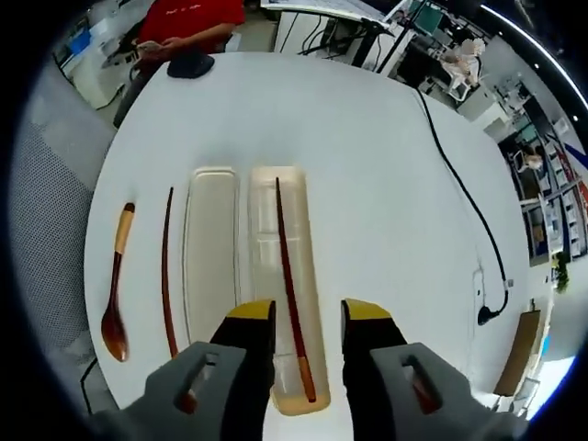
Prompt: Can you see whether the beige cutlery case tray located at (283, 277) or the white tabletop located at (368, 165) is farther from the camera?
Response: the white tabletop

Prompt: From the camera, how far is the pale case lid located at (212, 248)?
Response: 6.4 in

Prompt: Checking: how far is pixel (399, 114) from my camera right now?
Response: 11.7 in

Prompt: Which is closer to where the photo was taken from, pixel (238, 142) or pixel (263, 296)?
Response: pixel (263, 296)

Prompt: I'd like to know the distance between the beige cutlery case tray located at (283, 277) and the white tabletop located at (368, 165).
Response: 6.7 in

